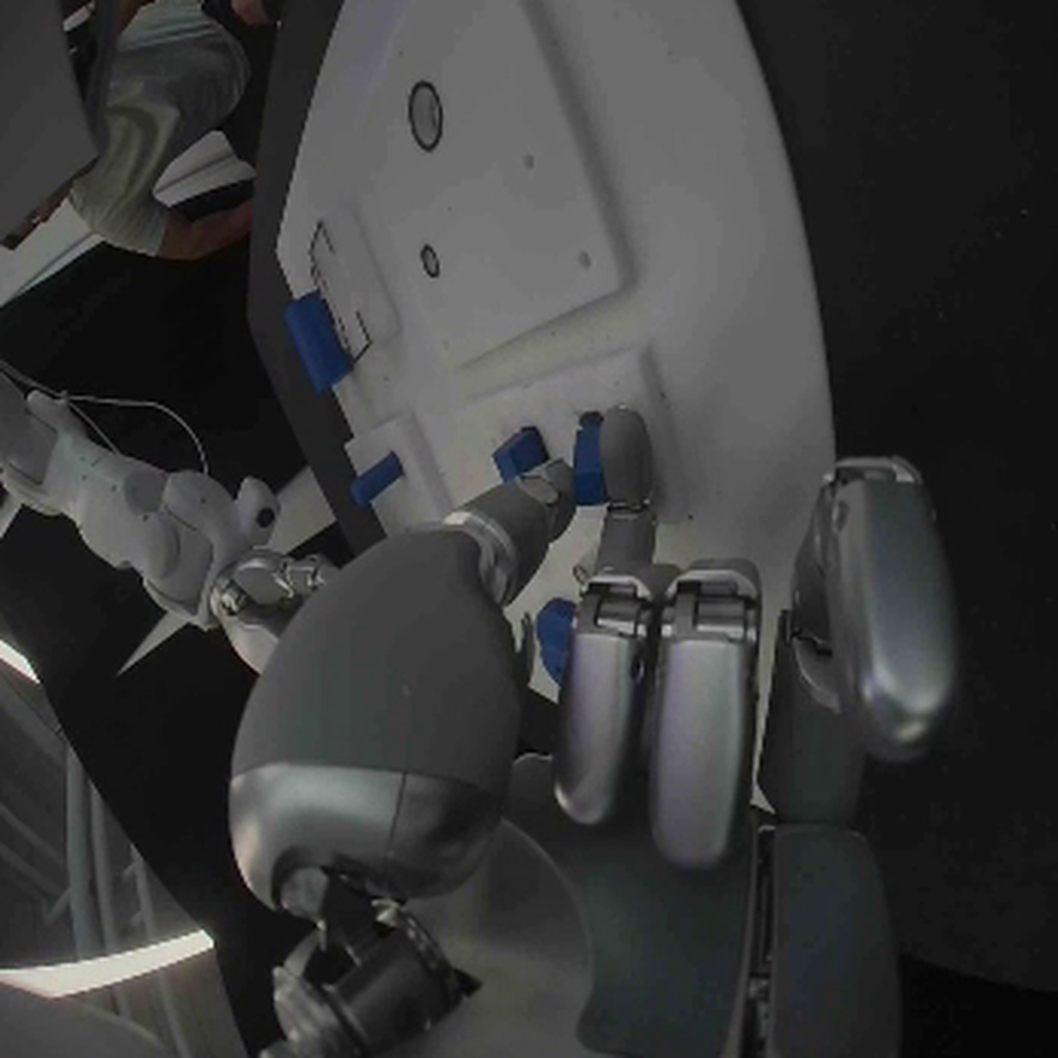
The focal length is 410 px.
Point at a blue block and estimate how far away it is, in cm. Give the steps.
Position in the image: (312, 330)
Opposite edges: (299, 299), (335, 379)
Apparent span = √((335 − 299)² + (379 − 299)²) = 88 px
Actual span ≈ 5.8 cm
Depth = focal length × actual span / apparent span = 410 × 5.8 / 88 = 27.0 cm
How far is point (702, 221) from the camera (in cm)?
9.0
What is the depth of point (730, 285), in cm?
9.3
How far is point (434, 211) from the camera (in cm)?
14.3
